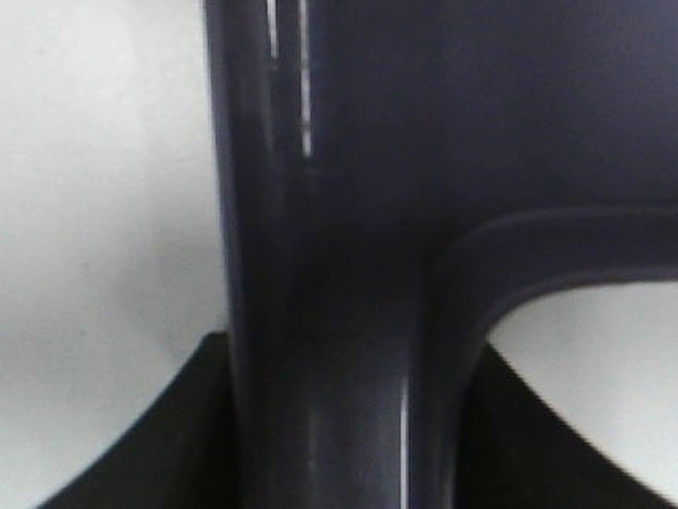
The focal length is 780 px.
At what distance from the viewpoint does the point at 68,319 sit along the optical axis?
0.426 ft

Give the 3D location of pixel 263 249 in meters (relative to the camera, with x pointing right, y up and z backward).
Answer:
(-0.013, 0.001, -0.132)

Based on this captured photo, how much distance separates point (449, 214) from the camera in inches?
5.16

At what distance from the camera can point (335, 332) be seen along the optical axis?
0.14 metres

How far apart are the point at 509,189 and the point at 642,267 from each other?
1.13 inches

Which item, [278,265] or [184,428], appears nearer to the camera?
[184,428]

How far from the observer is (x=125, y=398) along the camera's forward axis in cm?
13.6

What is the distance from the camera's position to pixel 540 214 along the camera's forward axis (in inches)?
5.19

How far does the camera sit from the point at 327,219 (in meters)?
0.13

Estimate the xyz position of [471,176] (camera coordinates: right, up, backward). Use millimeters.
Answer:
(22, 13, -129)

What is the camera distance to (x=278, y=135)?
126 millimetres

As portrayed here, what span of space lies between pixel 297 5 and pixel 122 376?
68 millimetres

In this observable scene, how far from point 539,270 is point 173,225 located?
62 mm

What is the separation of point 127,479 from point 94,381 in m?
0.06

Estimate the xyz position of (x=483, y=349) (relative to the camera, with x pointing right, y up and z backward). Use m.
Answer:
(0.020, -0.013, -0.110)

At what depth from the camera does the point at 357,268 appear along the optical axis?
0.13 m

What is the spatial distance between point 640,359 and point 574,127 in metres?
0.04

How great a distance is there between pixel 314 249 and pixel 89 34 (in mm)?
49

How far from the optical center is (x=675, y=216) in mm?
134

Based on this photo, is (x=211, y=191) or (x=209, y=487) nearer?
(x=209, y=487)

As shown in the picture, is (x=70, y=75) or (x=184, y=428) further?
(x=70, y=75)
